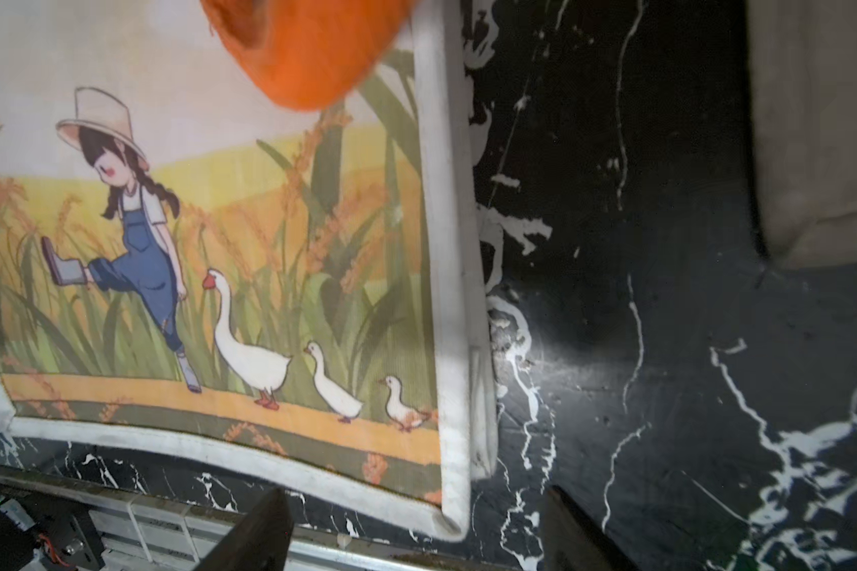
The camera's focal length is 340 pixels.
> What is the full left/right, up/down, forward/back move of the jaws toward the orange strap in centimetres? Leave out the unit. Positive means right and down and forward.
[-4, -11, +7]
> What is the full left/right, up/down, forward/back move of the jaws toward the cloth at x=141, y=271 in centimetres? Leave out the unit. Positive means right and down and forward.
[-14, -3, +10]
